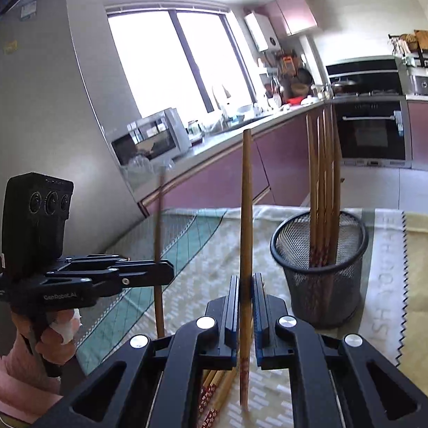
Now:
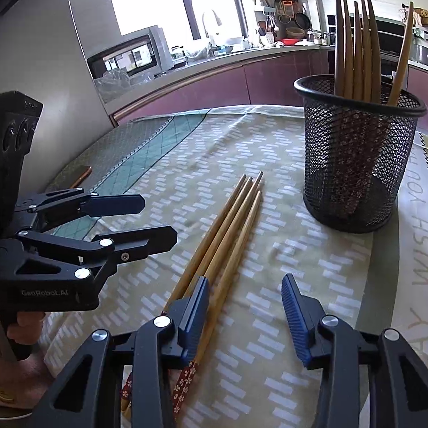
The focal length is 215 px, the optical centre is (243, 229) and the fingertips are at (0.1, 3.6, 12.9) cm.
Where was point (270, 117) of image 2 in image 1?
[273, 222]
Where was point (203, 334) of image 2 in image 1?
[222, 392]
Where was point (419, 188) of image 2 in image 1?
[389, 278]
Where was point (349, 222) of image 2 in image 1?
[318, 324]
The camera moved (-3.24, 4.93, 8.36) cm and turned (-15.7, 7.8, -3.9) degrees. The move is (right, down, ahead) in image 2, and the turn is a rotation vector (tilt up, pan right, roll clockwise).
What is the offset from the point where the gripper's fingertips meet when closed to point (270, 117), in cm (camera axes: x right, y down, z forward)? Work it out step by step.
Match in image 1: (273, 222)
Lens distortion: too large to triangulate
Estimated depth ≈ 28.0 cm
Right of the camera ≈ 3.9 cm
Down from the camera ≈ -16.2 cm
From the fingertips = (right, down, depth) − fingertips = (3.9, -16.2, 28.0) − (0.1, 3.6, 12.9) = (3.8, -19.8, 15.1) cm
If I closed now, would that point be between the fingertips? no
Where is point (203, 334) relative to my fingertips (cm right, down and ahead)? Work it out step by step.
Match in image 1: (222, 392)
Lens distortion: too large to triangulate
Estimated depth ≈ 11.4 cm
Right of the camera ≈ -2.3 cm
Down from the camera ≈ 6.2 cm
From the fingertips = (right, down, depth) − fingertips = (-2.3, 6.2, 11.4) − (0.1, 3.6, 12.9) = (-2.4, 2.6, -1.5) cm
If I closed now, would that point be between the fingertips? no
